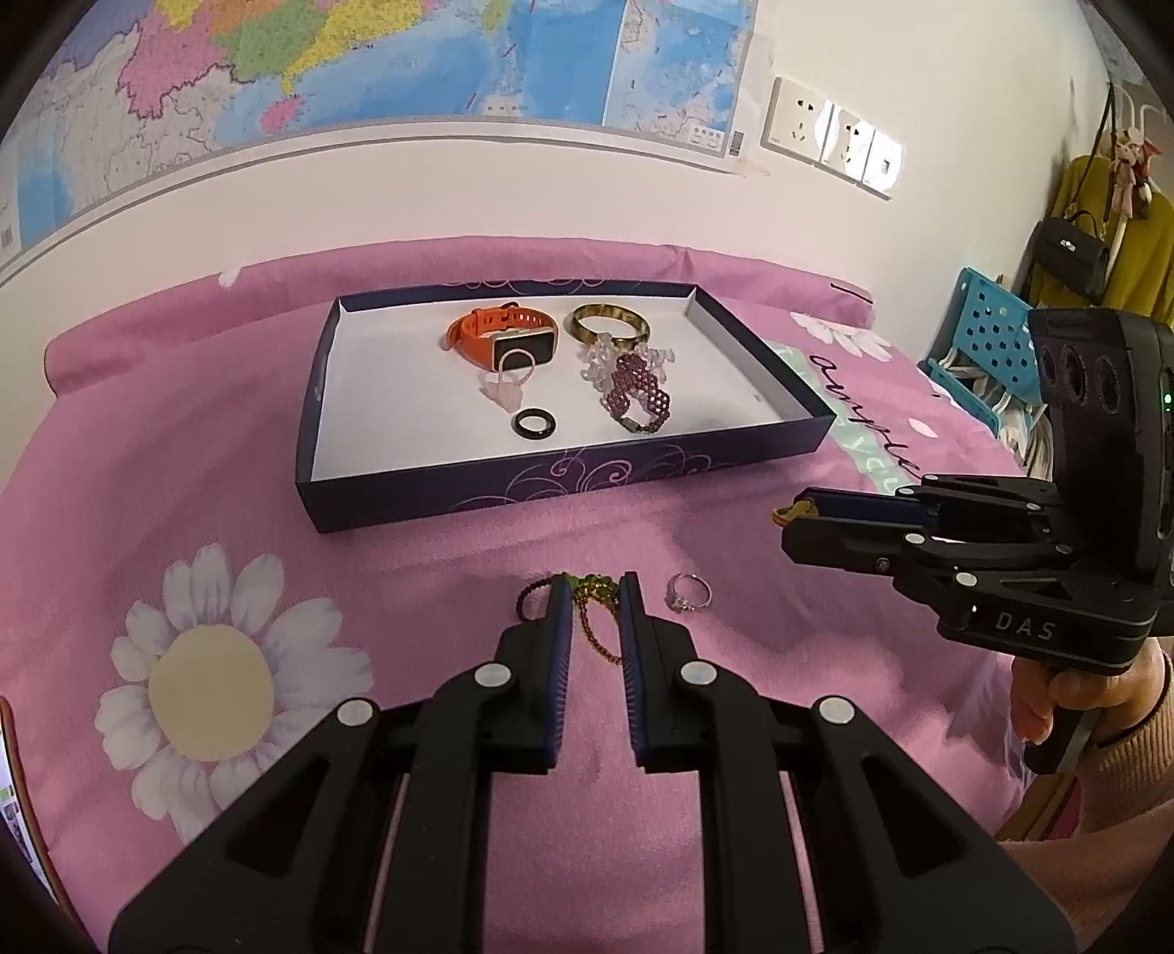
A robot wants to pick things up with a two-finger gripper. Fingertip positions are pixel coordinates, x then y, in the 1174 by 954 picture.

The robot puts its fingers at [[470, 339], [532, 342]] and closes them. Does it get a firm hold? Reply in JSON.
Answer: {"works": false, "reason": "too_narrow"}

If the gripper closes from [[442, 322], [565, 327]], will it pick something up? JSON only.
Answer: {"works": false, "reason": "slips"}

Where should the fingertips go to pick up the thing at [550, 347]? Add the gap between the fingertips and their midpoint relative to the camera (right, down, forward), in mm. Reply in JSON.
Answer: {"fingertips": [[435, 338], [568, 344]], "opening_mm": 90, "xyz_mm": [-60, -88, 288]}

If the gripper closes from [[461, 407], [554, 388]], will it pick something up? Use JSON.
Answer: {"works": true}

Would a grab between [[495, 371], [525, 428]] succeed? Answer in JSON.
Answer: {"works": false, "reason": "slips"}

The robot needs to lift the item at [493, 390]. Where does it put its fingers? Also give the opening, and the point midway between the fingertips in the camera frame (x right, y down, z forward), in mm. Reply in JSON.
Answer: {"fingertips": [[460, 396], [550, 397]], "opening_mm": 52, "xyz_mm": [-49, -44, 252]}

